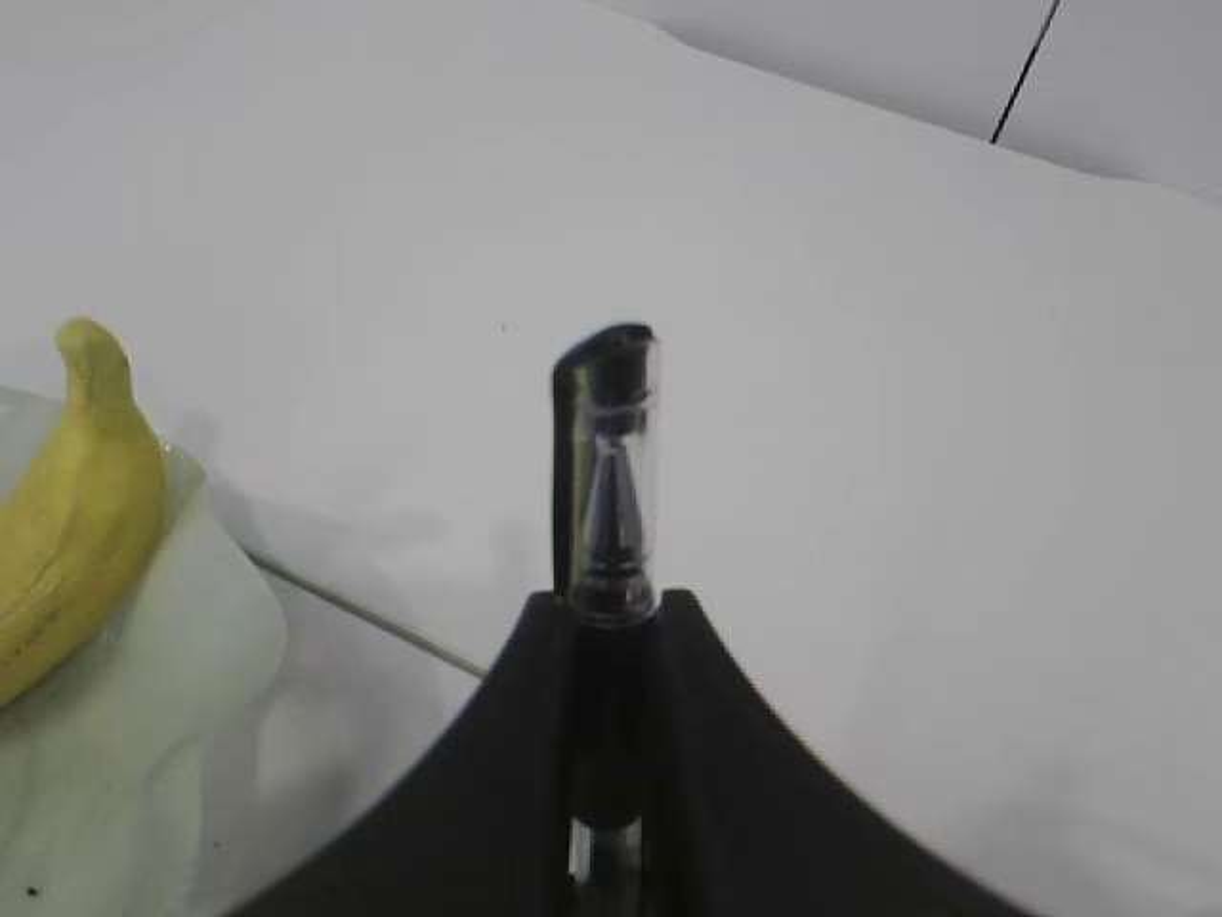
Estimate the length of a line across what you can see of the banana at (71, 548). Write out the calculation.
Physical span ≈ 9.3 cm
Edge pixels: (26, 688), (129, 370)
Span in pixels = √((129 − 26)² + (688 − 370)²) = 334 px
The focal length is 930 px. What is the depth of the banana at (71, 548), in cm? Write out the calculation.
Distance from the camera = focal length × physical span / span in pixels = 930 × 9.3 / 334 = 25.9 cm
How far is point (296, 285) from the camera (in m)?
0.442
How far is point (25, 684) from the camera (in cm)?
26.0
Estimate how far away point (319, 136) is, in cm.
55.1
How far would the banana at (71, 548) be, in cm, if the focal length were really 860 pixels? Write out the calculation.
Distance from the camera = focal length × physical span / span in pixels = 860 × 9.3 / 334 = 23.9 cm
